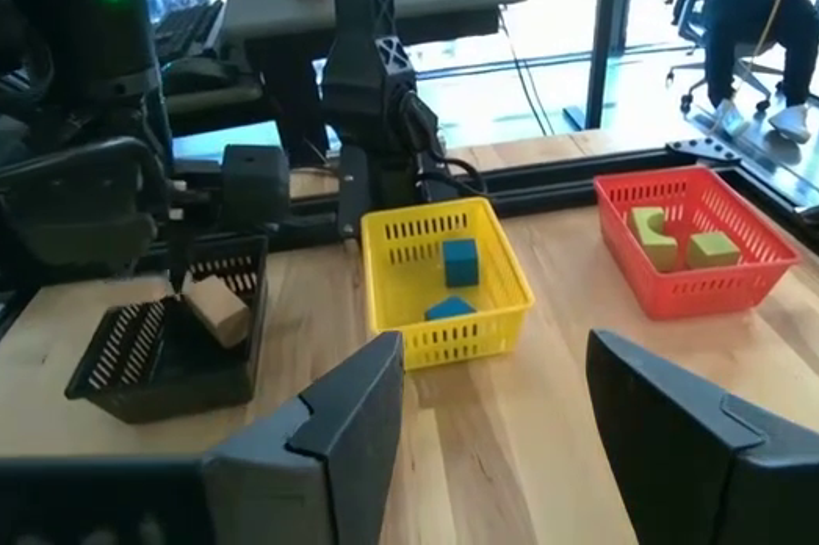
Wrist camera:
Relative to my fingers, the yellow tray at <406, 232> is on my left.
The distance from the fingertips to the blue cube at <459, 248> is thirty-four centimetres.
